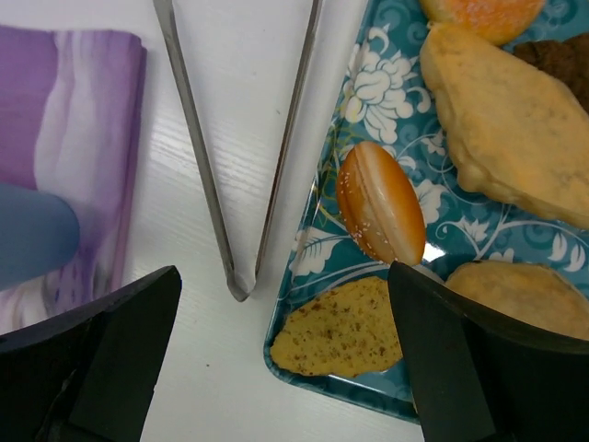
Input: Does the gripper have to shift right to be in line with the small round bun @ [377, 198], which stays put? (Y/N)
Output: Y
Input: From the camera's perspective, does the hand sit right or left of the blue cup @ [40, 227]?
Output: right
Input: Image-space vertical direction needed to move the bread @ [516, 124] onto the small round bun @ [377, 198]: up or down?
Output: down
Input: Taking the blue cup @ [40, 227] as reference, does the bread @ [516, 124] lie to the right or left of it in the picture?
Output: right
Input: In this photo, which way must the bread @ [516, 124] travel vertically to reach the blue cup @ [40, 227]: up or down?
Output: down
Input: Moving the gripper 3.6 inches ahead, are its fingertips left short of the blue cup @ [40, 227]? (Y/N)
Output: N
